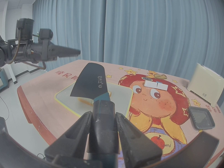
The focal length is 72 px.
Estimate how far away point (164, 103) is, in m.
0.21
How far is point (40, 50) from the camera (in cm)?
14.0
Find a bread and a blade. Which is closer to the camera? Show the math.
Bread: pixel (84, 100), depth ≈ 21.7 cm
Blade: pixel (90, 80), depth ≈ 12.9 cm
Depths: 12.9 < 21.7
Answer: blade
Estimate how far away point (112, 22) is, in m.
0.84
